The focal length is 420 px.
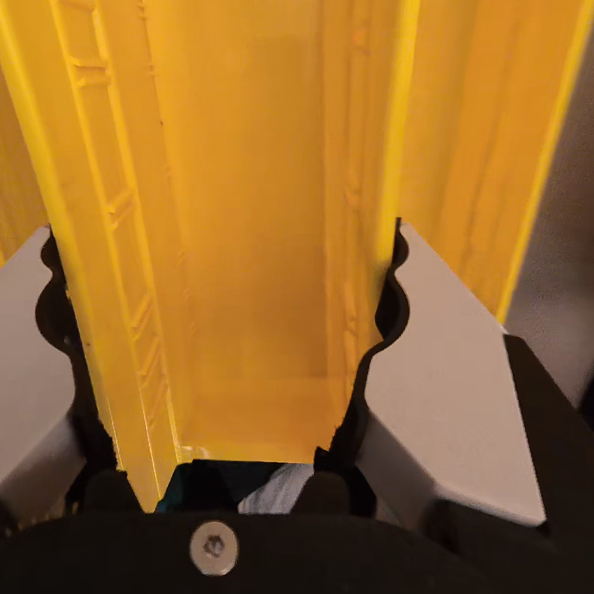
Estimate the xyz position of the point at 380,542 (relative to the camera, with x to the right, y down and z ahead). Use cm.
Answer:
(0.9, 2.9, 5.6)

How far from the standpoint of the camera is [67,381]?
7.2 cm

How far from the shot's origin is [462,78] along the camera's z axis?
29.7 cm

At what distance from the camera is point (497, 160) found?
0.268 metres

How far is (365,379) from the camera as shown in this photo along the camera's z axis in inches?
3.18

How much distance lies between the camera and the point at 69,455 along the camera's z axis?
6.8cm

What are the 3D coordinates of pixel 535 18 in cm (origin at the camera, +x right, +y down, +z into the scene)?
(11.8, -14.3, 22.3)

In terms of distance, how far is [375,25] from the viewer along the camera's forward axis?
0.381 ft

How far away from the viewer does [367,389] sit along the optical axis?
7.9cm

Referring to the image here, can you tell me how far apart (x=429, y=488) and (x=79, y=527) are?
0.157ft

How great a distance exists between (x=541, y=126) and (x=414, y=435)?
0.214m

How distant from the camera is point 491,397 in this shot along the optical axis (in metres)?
0.081

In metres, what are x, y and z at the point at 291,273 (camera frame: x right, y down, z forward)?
(-0.006, -0.016, 0.246)

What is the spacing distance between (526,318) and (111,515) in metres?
0.420

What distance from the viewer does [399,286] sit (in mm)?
104
